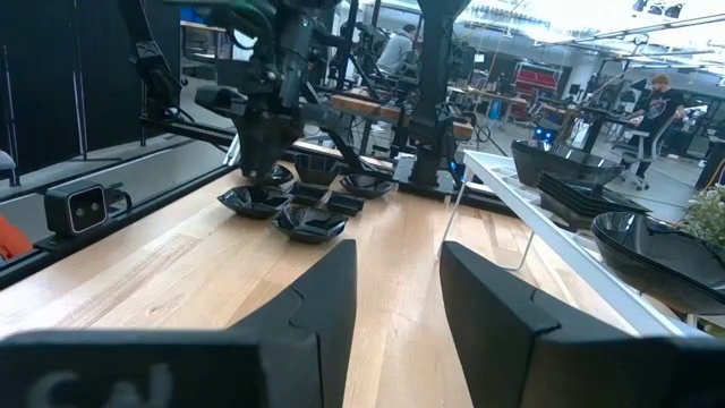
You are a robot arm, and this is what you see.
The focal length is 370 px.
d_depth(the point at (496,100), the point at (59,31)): 1.92 m
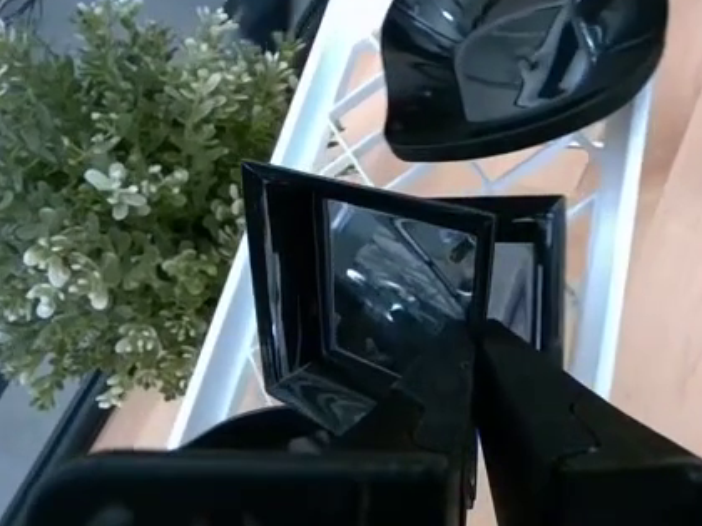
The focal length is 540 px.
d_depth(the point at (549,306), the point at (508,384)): 0.05 m
